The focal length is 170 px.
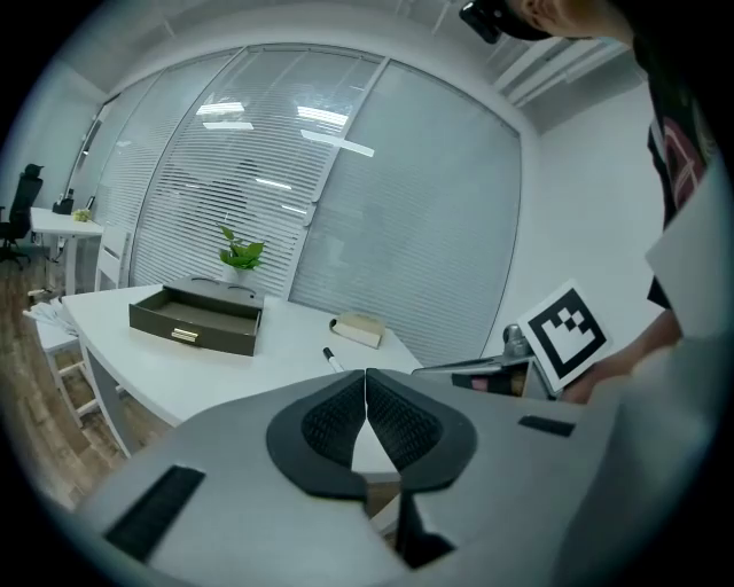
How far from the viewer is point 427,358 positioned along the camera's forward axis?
83.4cm

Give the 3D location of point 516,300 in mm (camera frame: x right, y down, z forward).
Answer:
(879, 58, 823)

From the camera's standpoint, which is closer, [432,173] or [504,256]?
[432,173]

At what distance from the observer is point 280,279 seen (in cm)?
68.3

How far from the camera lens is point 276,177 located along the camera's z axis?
0.627 metres

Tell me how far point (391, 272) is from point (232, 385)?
0.680 m

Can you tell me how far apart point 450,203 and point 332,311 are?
77.4 cm

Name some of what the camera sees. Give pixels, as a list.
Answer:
- box [195, 318]

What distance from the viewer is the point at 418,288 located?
0.783 meters

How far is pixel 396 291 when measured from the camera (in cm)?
76.9

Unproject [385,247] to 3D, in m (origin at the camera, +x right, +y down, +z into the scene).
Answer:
(0.086, -0.193, 0.739)

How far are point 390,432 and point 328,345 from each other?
358mm

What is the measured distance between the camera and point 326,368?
31.1 cm

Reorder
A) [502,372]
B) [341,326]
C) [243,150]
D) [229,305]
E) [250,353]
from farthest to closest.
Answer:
[243,150]
[341,326]
[229,305]
[250,353]
[502,372]

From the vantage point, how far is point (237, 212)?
0.619 meters

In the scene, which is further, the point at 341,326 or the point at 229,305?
the point at 341,326

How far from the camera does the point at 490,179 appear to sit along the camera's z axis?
0.783 meters

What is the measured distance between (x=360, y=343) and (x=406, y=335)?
1.229ft
